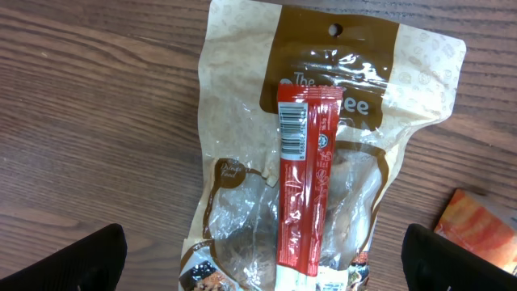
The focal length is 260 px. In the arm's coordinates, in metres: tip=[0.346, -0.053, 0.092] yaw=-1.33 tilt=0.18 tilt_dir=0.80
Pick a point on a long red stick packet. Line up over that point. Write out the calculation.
Long red stick packet: at (303, 186)
Spot straight below the gripper: (269, 166)
Gap right in the image ≈ 0.021 m
Gap up in the image ≈ -0.008 m
Image right, in the arm's axes = (cos(yaw), sin(yaw)) = (cos(-1.33), sin(-1.33)) = (0.238, -0.971)
Image up, in the arm's axes = (-sin(yaw), cos(yaw)) = (0.971, 0.238)
Move = gap right * image right + gap up * image up = 0.021 * (0.238, -0.971) + (-0.008) * (0.971, 0.238) = (-0.003, -0.022) m
New position = tip + move = (0.346, -0.053) + (-0.003, -0.022) = (0.343, -0.075) m
Length of the move = sqrt((-0.003)^2 + (-0.022)^2) = 0.022 m
Lined up already (within 0.02 m)? 0.022 >= 0.02, so no
